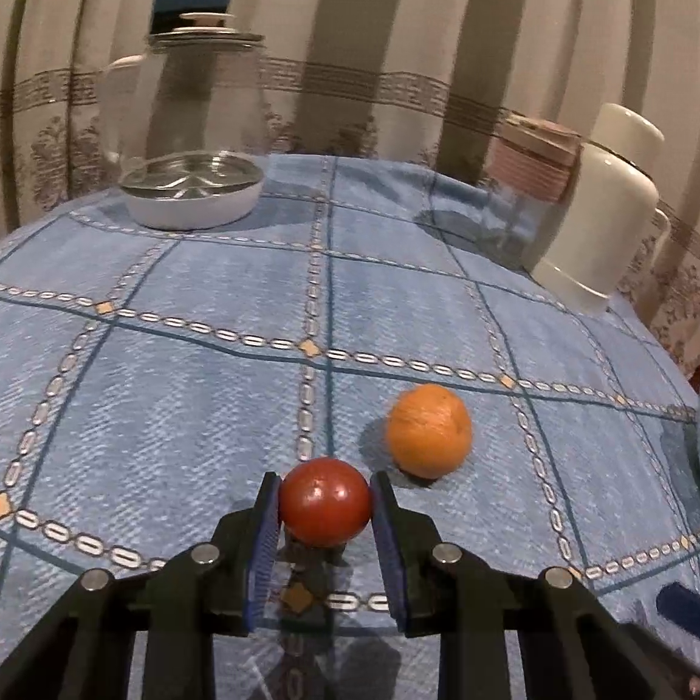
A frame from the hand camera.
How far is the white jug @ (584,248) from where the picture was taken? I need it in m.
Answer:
About 0.312 m.
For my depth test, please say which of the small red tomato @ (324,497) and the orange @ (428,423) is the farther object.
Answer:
The orange.
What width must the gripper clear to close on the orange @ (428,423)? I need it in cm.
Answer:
About 3.7 cm.
